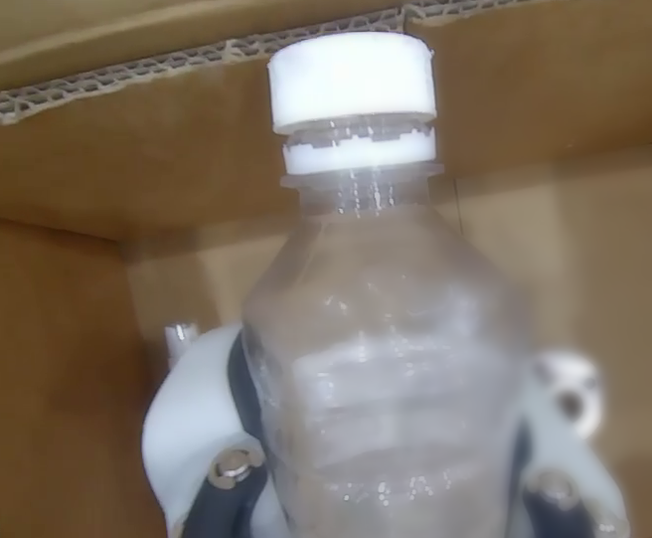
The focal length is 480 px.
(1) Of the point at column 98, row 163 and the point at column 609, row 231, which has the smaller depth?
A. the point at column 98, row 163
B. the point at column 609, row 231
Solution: A.
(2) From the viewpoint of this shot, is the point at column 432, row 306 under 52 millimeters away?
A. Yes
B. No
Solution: B.
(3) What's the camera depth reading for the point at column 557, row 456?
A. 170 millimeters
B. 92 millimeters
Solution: B.
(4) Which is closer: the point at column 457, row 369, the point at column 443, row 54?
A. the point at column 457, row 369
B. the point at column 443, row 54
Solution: A.
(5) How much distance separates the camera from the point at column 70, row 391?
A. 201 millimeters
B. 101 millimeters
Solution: A.
